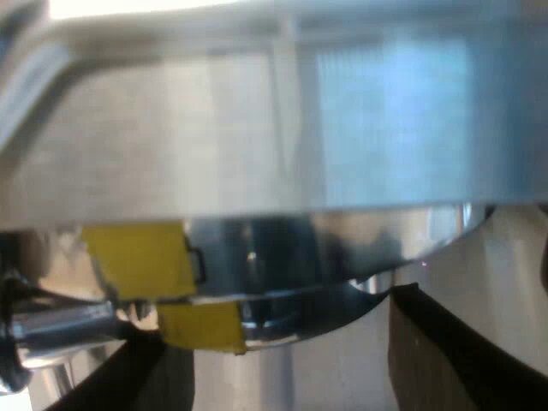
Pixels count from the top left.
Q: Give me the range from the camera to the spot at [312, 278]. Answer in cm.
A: Roughly 8.8 cm from the viewpoint.
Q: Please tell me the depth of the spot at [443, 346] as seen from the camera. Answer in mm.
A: About 87 mm.
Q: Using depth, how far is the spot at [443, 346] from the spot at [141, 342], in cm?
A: Approximately 5.3 cm.
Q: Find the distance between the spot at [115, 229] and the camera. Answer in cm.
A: Roughly 8.0 cm from the viewpoint.
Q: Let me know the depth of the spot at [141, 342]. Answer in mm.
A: I'd say 96 mm.
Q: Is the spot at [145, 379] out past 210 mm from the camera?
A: No
